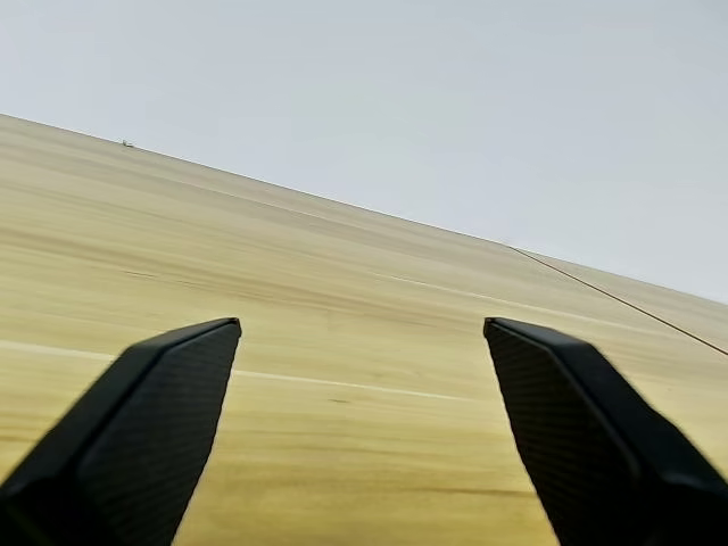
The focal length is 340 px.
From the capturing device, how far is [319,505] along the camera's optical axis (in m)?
0.121

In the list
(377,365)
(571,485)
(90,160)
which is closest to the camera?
(571,485)

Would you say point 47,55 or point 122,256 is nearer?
point 122,256

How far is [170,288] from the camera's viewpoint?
22.4cm

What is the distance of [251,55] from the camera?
483mm

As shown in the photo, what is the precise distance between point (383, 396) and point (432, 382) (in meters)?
0.039

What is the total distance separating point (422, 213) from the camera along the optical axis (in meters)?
0.609

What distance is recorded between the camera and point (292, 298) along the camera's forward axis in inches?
10.05

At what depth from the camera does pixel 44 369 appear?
14.4cm

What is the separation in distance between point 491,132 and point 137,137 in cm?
54.7

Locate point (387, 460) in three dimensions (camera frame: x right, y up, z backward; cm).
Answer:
(1.1, -6.9, -14.5)

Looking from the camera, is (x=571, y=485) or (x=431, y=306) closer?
(x=571, y=485)

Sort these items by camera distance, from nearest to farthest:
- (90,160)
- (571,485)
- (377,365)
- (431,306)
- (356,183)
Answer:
(571,485)
(377,365)
(431,306)
(90,160)
(356,183)

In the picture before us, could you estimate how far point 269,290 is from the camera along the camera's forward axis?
10.10 inches

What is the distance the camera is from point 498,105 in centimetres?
54.3

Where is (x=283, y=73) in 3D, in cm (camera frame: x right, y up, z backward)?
(-11.2, 31.7, -49.5)

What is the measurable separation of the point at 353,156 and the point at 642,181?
0.518 metres

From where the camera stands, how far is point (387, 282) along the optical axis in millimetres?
332

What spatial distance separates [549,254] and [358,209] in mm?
386

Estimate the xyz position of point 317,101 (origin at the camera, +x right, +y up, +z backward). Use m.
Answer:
(-0.066, 0.286, -0.513)

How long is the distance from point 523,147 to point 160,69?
1.837ft

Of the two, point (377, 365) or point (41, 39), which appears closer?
point (377, 365)

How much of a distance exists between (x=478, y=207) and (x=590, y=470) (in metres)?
0.612
